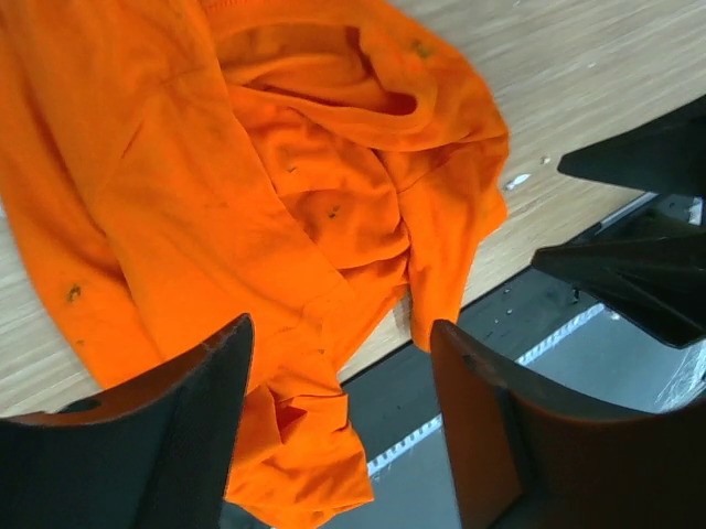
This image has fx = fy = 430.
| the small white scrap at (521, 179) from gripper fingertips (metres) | 0.272 |
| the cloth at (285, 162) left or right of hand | left |
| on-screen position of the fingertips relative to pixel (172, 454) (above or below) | above |
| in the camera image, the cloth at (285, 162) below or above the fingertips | above |
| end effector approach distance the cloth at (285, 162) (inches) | 4.4 |
